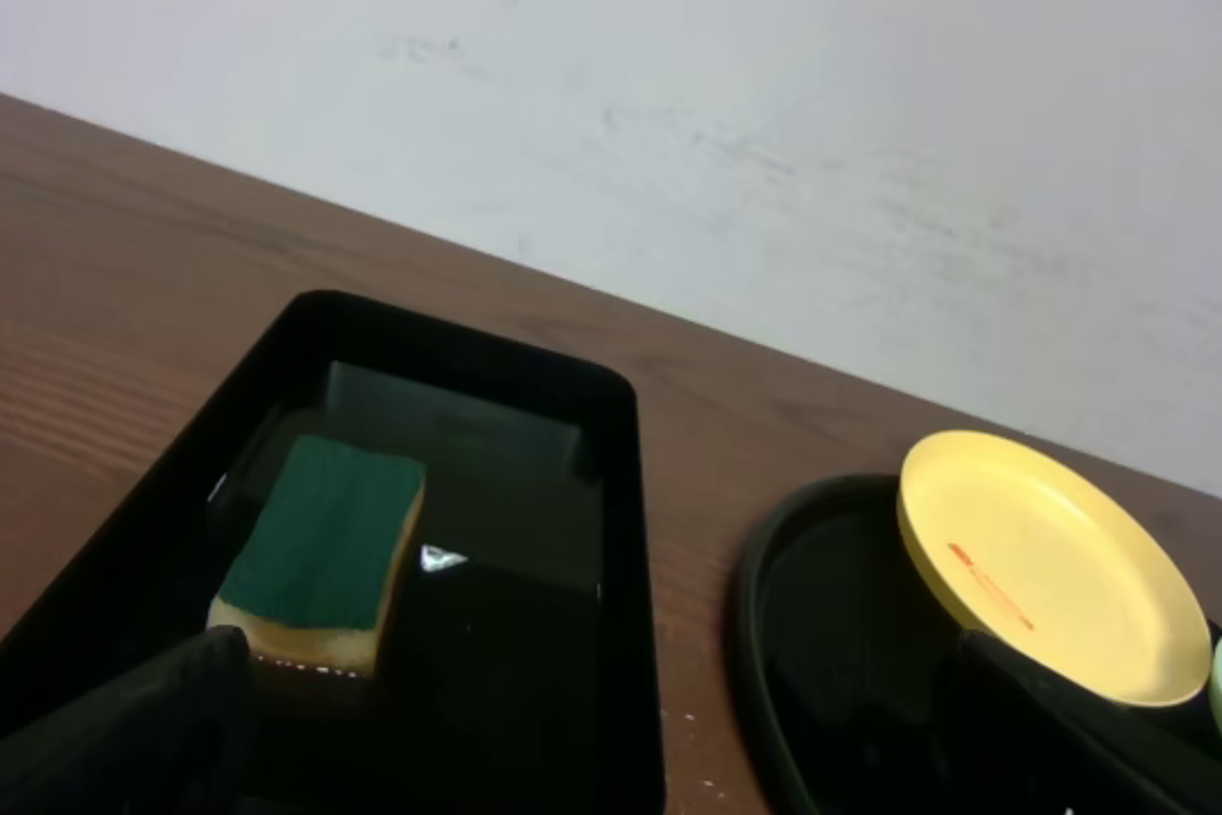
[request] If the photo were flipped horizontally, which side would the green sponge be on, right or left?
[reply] Right.
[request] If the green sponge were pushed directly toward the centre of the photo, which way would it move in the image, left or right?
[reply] Right.
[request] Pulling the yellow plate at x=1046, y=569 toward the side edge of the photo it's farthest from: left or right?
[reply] Left.
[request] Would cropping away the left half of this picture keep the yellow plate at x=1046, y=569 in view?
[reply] Yes.
